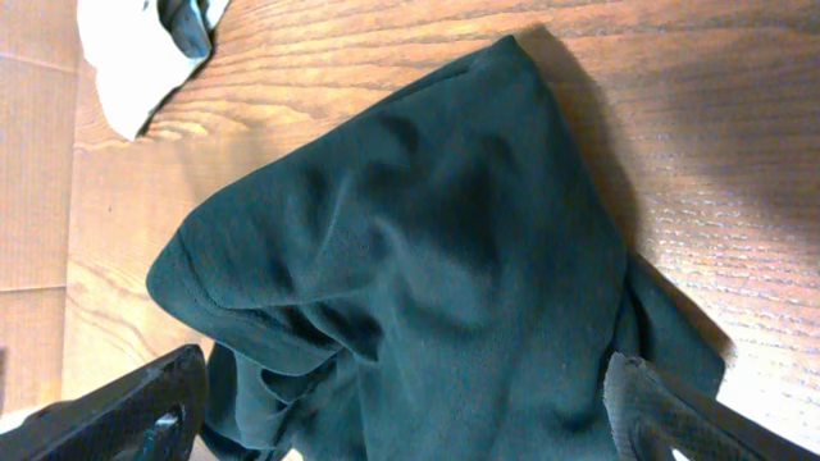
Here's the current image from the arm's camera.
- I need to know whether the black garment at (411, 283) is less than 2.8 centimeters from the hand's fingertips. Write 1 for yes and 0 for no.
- 0
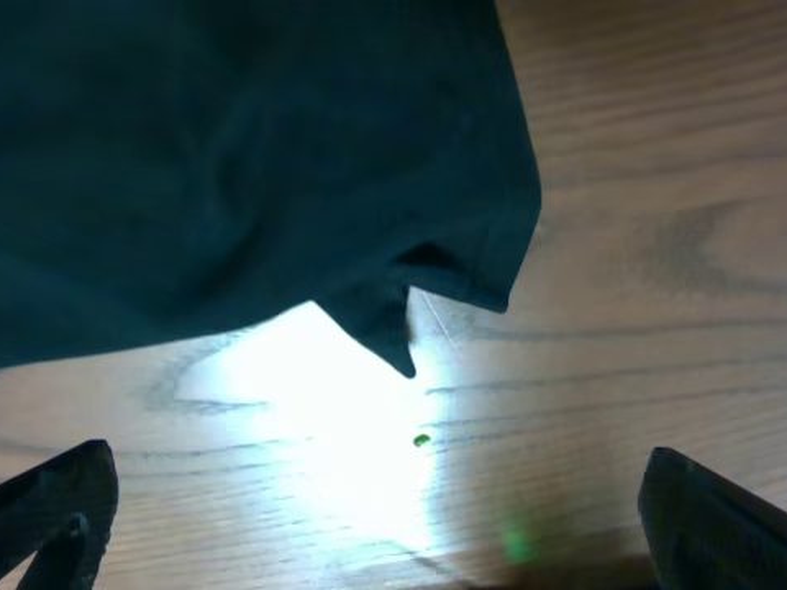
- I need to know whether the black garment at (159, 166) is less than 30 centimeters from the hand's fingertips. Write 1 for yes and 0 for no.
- 1
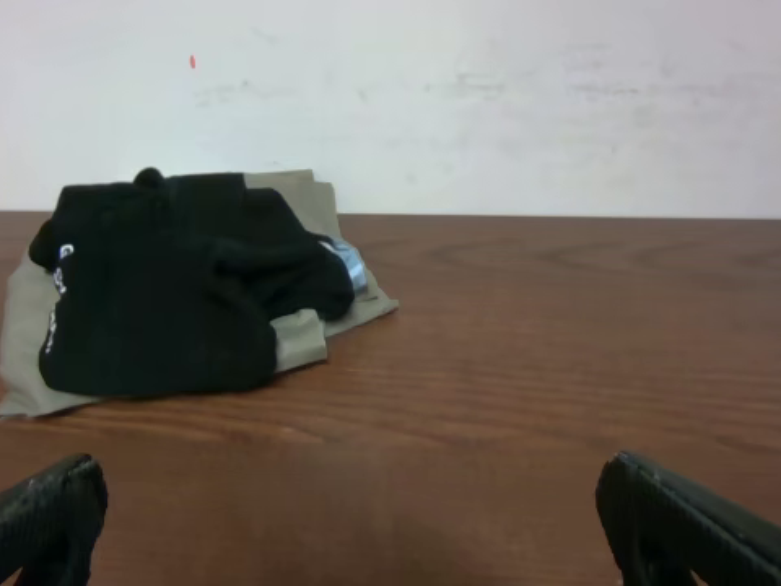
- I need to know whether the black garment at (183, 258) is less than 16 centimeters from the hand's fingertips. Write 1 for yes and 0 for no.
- 0
